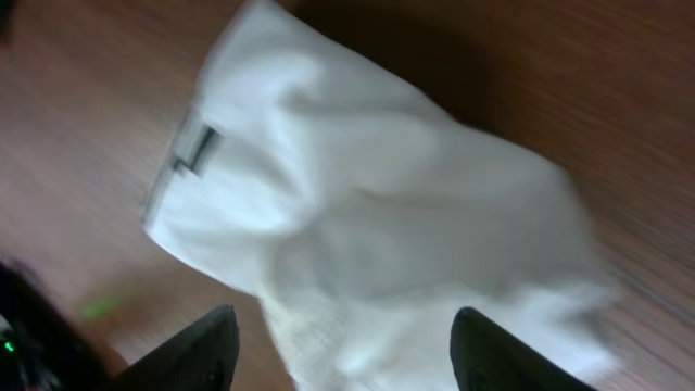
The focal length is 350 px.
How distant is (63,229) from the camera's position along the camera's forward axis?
13.22 inches

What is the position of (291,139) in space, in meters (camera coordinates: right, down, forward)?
(-0.023, -0.023, 0.151)

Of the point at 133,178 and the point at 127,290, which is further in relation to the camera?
the point at 127,290

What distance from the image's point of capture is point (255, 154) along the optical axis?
0.161 m

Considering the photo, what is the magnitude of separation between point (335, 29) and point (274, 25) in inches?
1.85

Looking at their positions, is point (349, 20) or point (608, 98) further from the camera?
point (349, 20)

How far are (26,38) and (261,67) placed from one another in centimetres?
30.2

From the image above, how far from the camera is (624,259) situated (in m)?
0.156

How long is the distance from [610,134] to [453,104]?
6.8 centimetres

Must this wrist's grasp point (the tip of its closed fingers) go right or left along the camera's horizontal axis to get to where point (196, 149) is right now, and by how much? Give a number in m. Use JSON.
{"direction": "left", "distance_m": 0.073}

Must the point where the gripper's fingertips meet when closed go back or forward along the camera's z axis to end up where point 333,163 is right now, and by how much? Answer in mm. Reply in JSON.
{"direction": "forward", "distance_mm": 51}

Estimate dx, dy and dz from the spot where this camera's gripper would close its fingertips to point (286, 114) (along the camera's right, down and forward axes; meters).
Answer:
(-0.025, -0.069, 0.056)

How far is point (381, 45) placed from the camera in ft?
0.607

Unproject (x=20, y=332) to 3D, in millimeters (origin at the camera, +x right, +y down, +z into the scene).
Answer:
(-324, 139, 350)

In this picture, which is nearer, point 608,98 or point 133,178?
point 608,98

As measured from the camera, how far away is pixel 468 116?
17.3 centimetres

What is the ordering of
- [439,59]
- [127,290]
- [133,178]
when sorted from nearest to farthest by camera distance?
1. [439,59]
2. [133,178]
3. [127,290]

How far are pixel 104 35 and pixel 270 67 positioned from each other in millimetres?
204

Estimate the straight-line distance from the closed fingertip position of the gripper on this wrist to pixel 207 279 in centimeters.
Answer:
20.1

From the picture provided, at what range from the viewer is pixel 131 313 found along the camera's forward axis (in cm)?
31.2

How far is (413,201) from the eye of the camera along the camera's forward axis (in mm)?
141

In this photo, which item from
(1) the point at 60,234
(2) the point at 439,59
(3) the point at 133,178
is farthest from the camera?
(1) the point at 60,234

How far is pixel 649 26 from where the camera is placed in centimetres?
14.0

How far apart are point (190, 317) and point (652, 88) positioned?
31.7 cm

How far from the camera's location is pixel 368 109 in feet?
0.464

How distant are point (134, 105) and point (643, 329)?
0.342 m

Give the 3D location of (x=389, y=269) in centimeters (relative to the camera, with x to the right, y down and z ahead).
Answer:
(1.8, 3.0, 13.9)
